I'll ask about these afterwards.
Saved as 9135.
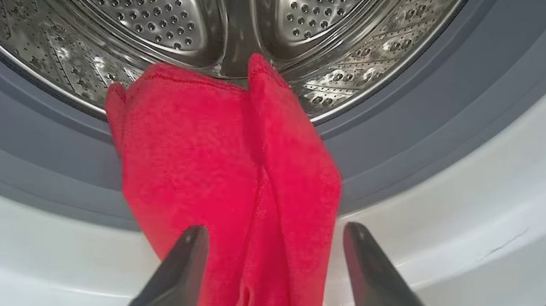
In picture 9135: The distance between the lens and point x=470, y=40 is 6.6 inches.
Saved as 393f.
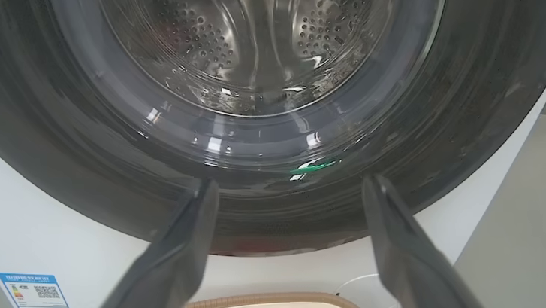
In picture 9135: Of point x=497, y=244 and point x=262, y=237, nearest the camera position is point x=262, y=237.
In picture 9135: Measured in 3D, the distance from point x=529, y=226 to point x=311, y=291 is 6.0 inches.
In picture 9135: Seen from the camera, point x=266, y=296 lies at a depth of 5.7 inches.
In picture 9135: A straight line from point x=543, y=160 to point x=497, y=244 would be 2.3 inches long.
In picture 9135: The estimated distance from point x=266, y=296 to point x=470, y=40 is 6.0 inches.
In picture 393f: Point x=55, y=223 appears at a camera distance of 16.7 inches.
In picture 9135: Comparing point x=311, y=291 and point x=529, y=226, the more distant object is point x=529, y=226.
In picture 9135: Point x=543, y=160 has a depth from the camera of 7.2 inches.
